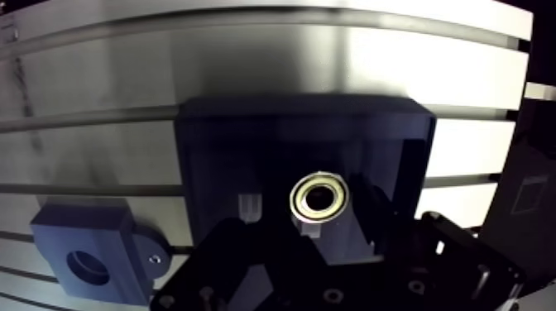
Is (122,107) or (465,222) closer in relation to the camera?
(122,107)

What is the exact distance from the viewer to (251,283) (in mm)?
219

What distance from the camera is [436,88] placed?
163mm

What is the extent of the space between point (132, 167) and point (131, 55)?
2.67 inches

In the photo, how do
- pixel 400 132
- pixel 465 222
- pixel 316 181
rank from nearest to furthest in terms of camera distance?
1. pixel 400 132
2. pixel 316 181
3. pixel 465 222

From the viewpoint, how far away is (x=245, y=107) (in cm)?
14.6

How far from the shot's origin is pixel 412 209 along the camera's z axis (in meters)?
0.164

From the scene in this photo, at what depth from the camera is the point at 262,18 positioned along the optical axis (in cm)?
15.1

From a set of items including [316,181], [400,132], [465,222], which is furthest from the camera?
[465,222]

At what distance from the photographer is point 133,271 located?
18.8 cm

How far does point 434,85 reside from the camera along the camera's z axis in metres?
0.162

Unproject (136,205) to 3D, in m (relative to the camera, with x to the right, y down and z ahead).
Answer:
(-0.084, 0.031, 0.194)

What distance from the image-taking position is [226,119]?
0.451 ft

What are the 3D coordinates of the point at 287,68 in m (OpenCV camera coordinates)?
(0.011, -0.046, 0.158)

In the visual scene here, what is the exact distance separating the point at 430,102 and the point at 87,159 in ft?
0.695

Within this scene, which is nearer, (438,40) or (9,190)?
(438,40)

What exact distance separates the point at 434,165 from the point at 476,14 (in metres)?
0.101

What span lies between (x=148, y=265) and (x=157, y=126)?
0.333 ft

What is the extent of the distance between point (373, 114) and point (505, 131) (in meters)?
0.125

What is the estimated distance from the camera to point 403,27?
0.154 m

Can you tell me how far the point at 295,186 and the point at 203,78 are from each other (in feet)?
0.247

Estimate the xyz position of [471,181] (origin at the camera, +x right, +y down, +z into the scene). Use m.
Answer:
(0.151, 0.017, 0.198)

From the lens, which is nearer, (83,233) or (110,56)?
(110,56)
